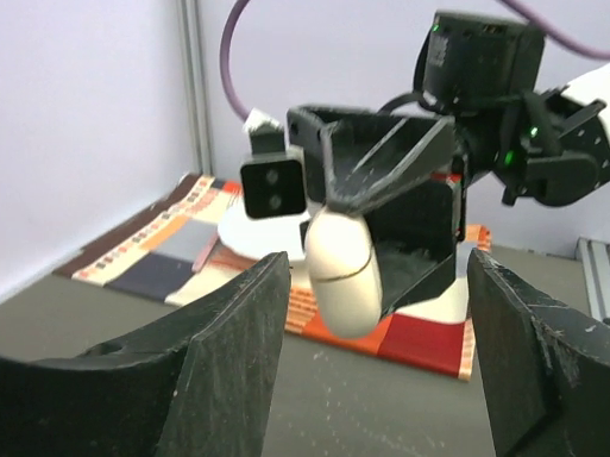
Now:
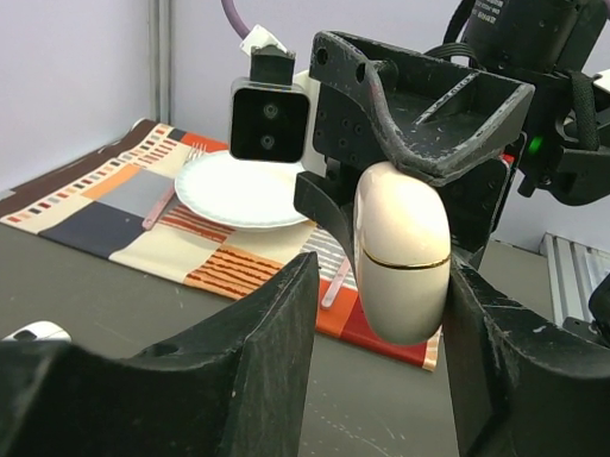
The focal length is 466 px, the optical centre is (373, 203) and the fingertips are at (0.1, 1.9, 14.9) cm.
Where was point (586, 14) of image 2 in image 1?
[524, 42]
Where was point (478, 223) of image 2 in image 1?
[442, 236]
